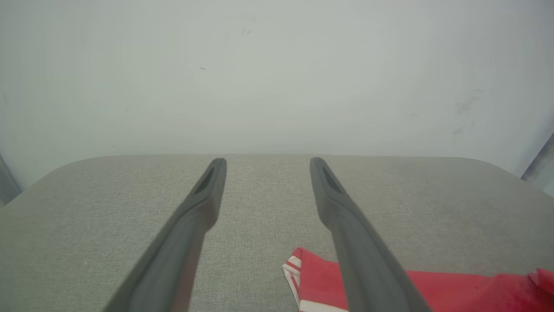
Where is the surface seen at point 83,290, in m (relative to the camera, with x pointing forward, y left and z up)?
(0.210, 0.202, -0.149)

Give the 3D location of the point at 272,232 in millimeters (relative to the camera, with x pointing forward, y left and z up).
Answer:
(292, 5, -116)

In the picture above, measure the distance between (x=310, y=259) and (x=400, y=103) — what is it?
0.603 meters

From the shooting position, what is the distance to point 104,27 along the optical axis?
47.1cm

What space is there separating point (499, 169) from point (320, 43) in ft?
1.850

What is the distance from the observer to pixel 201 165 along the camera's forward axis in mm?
444

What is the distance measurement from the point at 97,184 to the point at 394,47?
0.753 metres

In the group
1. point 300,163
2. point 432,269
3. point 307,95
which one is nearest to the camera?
point 432,269

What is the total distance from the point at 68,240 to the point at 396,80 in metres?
0.787

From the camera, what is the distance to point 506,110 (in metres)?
0.728

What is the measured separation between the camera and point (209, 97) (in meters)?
0.576

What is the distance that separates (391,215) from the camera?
1.112ft

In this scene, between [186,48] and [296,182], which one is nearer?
[296,182]

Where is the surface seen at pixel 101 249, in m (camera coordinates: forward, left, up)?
(0.252, 0.214, -0.124)

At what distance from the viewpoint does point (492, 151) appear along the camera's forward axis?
813mm

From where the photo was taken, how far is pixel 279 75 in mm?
571

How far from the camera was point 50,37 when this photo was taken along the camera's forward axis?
1.529 feet

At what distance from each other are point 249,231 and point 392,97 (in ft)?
1.943

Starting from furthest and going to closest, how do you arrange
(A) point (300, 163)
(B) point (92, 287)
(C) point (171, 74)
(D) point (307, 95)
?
1. (D) point (307, 95)
2. (C) point (171, 74)
3. (A) point (300, 163)
4. (B) point (92, 287)

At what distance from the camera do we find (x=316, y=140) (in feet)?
2.231

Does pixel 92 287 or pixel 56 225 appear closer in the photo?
pixel 92 287

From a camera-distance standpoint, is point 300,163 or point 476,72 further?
point 476,72

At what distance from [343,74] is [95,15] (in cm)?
61.6
